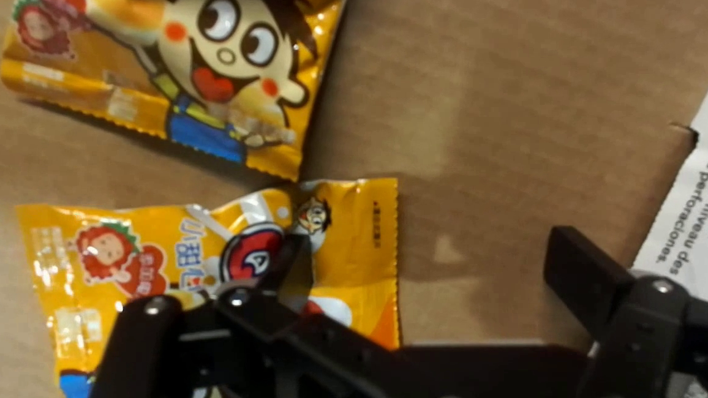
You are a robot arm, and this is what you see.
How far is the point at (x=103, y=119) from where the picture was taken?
5.5 inches
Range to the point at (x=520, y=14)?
5.7 inches
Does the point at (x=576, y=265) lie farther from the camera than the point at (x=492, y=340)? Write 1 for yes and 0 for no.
0
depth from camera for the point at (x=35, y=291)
5.9 inches
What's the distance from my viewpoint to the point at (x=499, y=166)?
6.1 inches
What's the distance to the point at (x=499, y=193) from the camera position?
6.2 inches
